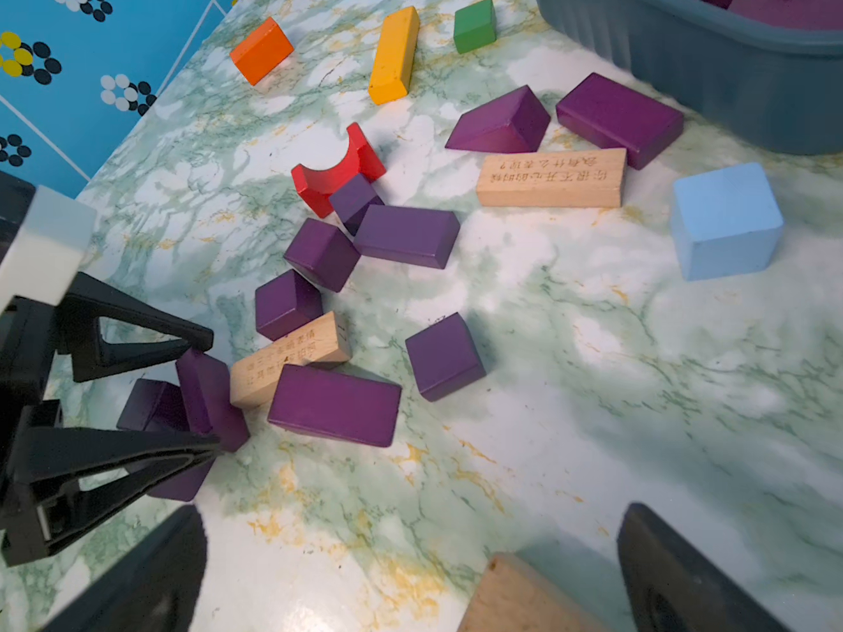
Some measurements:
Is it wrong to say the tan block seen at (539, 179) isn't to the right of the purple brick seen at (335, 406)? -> yes
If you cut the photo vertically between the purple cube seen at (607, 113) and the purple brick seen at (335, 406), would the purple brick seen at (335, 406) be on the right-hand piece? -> no
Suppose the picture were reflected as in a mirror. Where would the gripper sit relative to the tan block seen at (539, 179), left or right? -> right
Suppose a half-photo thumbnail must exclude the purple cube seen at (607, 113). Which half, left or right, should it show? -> left
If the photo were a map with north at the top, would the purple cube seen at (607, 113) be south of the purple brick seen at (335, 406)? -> no
